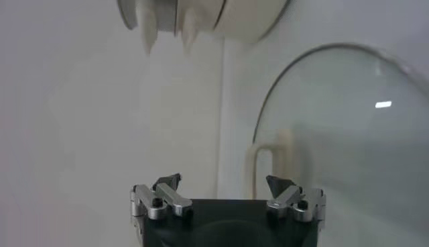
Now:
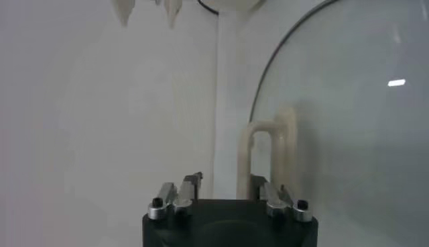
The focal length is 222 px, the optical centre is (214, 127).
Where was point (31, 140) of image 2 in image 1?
[51, 146]
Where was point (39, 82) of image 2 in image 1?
[61, 93]
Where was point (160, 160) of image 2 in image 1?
[168, 166]
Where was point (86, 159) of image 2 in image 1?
[101, 164]
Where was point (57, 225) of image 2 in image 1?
[73, 225]
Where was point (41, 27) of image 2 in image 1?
[65, 44]
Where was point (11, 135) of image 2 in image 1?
[35, 141]
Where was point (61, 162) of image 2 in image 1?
[78, 167]
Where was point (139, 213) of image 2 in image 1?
hidden
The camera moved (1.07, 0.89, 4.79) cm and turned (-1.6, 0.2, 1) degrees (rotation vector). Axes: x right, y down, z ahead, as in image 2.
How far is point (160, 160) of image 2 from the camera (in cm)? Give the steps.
Same point in image 1: (168, 166)
Lens distortion: small
Without the rotation = (168, 166) rotated by (1.6, -0.2, -1) degrees = (168, 160)
Parallax in x = 168 − 160 = 8 px, too small to triangulate
Depth by eye ≈ 57.1 cm
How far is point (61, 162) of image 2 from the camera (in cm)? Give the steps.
Same point in image 1: (78, 167)
Lens distortion: small
Without the rotation = (78, 167) rotated by (1.6, -0.2, -1) degrees = (78, 163)
Parallax in x = 78 − 61 = 17 px
Pixels from centre = 78 − 214 = -136 px
Depth = (focal length × move right − pixels from centre × move ahead) / parallax = (222 × 1.07 − (-136) × 4.79) / 17 = (237.54 − (-651.44)) / 17 = 888.98 / 17 = 52.3 cm
